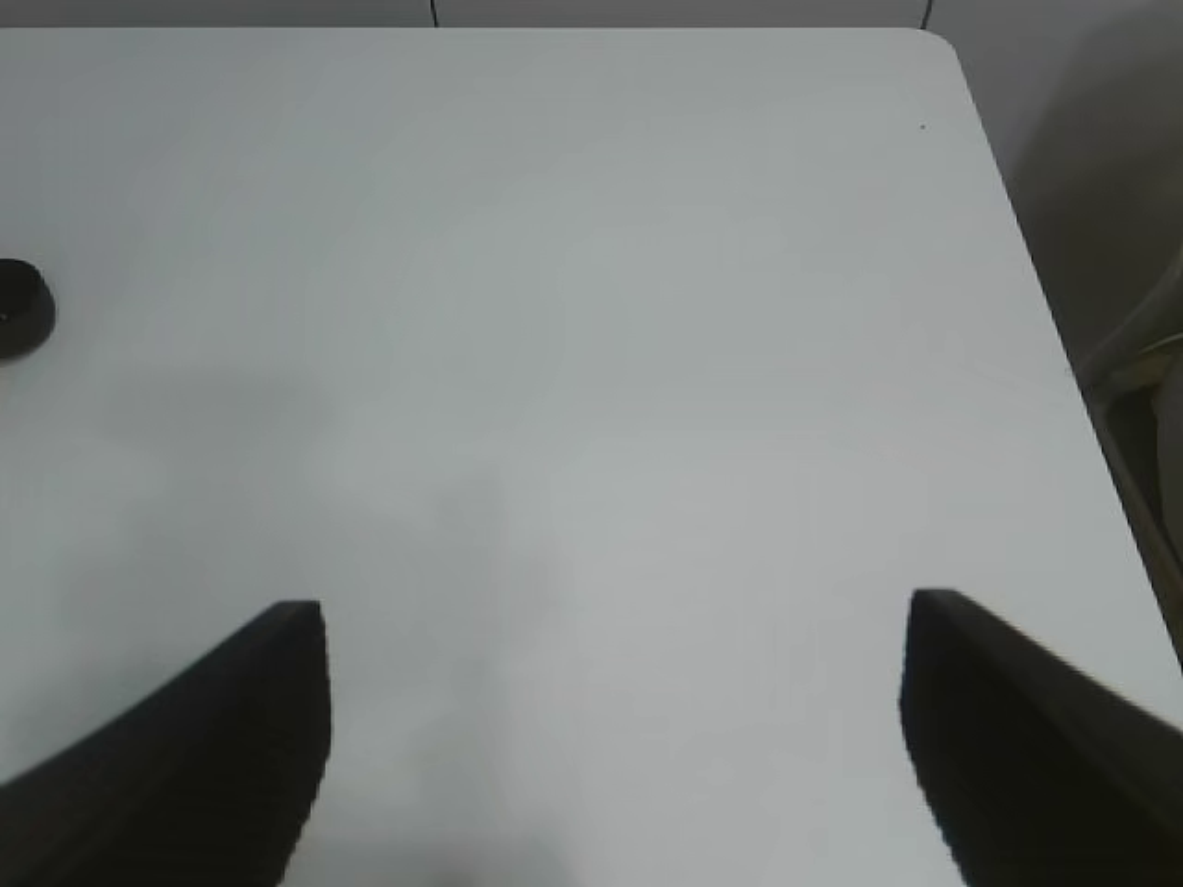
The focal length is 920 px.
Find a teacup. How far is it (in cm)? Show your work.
Location: (19, 305)
Opposite edges: (27, 263), (27, 353)
Span in pixels = 353 − 263 = 90 px
Real span ≈ 4.2 cm
Depth = focal length × real span ÷ span in pixels = 920 × 4.2 ÷ 90 = 42.9 cm
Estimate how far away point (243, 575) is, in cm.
36.6
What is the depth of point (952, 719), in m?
0.105
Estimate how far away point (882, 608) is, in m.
0.372
